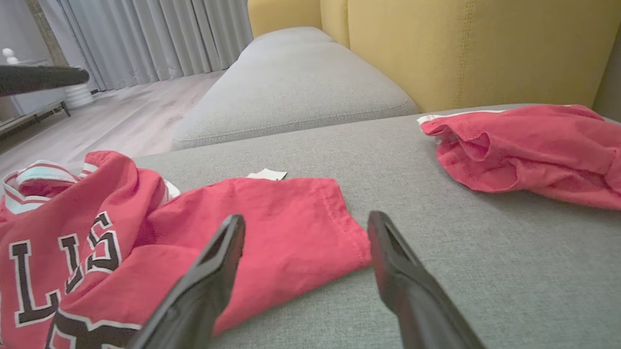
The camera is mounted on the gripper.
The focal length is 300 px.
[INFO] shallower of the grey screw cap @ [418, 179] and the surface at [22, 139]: no grey screw cap in this image
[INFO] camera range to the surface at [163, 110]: 2.31 m
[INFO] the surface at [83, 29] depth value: 3.28 m
